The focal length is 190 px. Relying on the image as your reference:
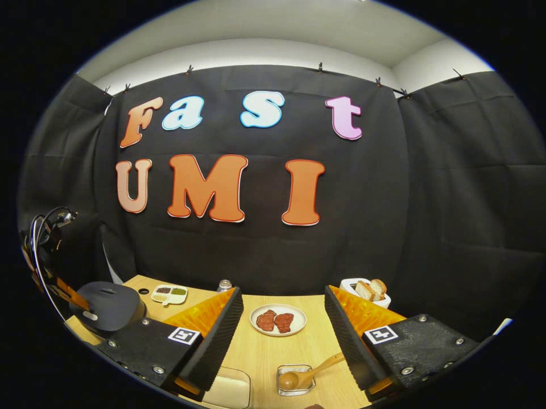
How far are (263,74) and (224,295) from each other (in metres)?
1.030

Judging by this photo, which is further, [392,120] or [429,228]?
[392,120]

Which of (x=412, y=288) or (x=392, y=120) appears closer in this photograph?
(x=412, y=288)

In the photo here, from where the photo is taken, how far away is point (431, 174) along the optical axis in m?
0.635

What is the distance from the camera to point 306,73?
720 mm

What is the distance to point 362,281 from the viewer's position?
490 millimetres

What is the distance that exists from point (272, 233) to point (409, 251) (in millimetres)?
699

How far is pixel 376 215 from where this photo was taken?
0.745 metres

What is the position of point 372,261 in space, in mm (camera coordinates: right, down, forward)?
(479, 311, 752)

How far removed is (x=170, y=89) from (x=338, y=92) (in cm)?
87.6

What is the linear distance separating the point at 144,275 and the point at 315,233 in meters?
0.924

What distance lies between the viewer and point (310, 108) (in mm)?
720

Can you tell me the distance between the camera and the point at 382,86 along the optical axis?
0.736 m

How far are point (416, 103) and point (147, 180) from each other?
1545mm

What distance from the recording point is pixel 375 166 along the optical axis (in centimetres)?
74.0

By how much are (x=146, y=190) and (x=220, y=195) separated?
379 mm

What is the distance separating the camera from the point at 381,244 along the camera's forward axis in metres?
0.751

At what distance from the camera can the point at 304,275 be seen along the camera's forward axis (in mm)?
743

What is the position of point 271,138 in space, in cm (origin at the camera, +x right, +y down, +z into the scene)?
(-1.1, -31.2, 71.5)

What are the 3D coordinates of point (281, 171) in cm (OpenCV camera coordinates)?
(3.5, -15.2, 72.2)
